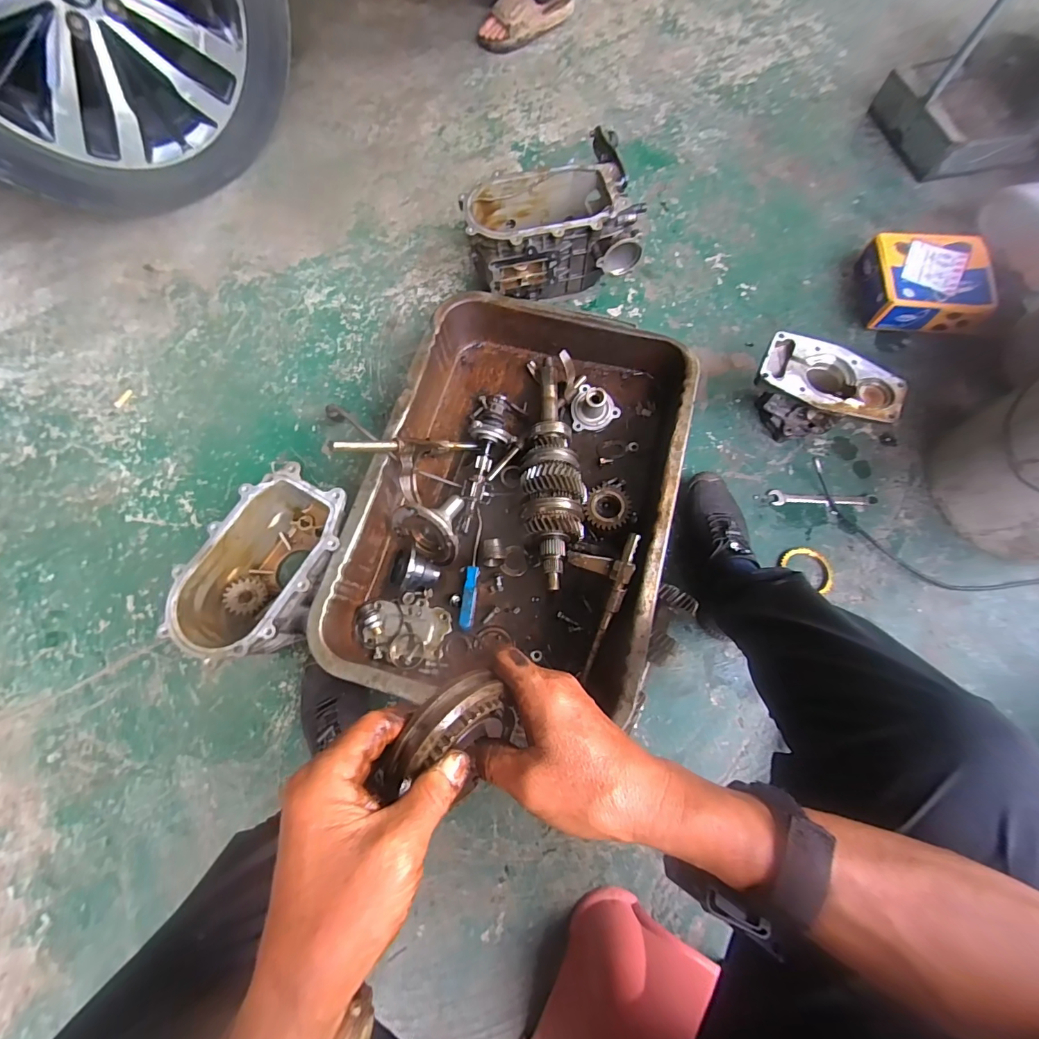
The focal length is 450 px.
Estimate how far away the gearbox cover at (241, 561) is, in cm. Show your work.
Edges: (299, 464), (187, 655)
True span ≈ 32.9 cm
Span in the image = √((299 - 187)² + (655 - 464)²) = 221 px
Depth = focal length · true span / span in the image = 450 · 32.9 / 221 = 67.0 cm
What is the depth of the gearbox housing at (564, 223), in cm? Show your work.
Edges: (477, 278), (644, 204)
True span ≈ 33.2 cm
Span in the image = √((644 - 477)² + (278 - 204)²) = 183 px
Depth = focal length · true span / span in the image = 450 · 33.2 / 183 = 81.6 cm
